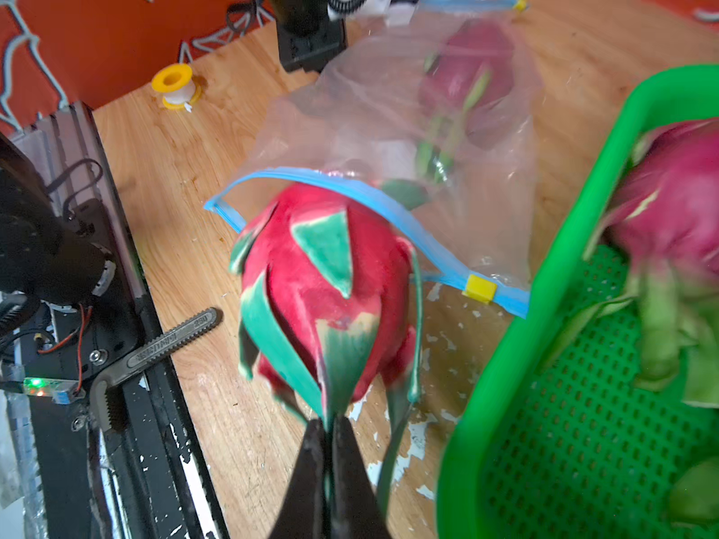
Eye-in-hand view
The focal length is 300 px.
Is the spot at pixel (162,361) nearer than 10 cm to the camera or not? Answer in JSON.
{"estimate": false}
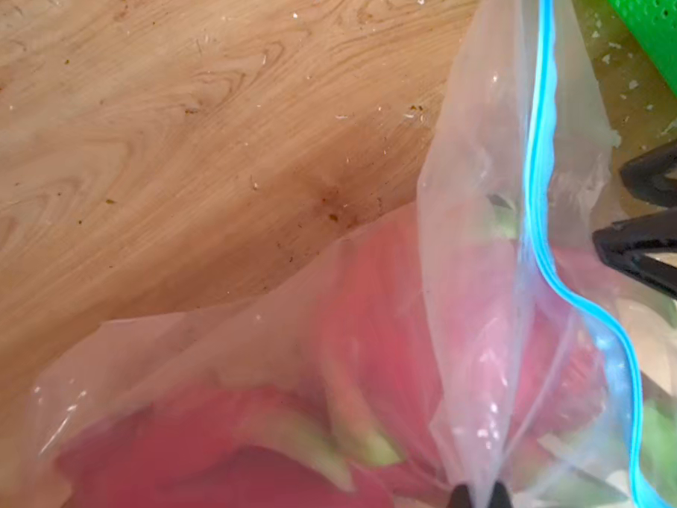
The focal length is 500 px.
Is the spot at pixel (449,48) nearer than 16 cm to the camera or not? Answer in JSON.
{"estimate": false}
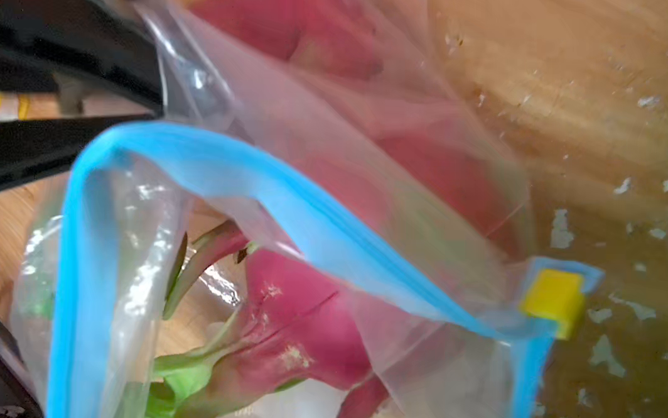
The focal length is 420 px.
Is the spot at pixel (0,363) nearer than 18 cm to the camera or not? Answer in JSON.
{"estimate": false}
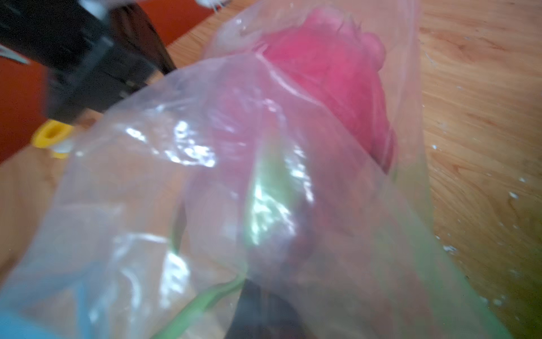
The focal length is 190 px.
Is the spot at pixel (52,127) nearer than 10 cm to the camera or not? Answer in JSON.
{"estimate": false}
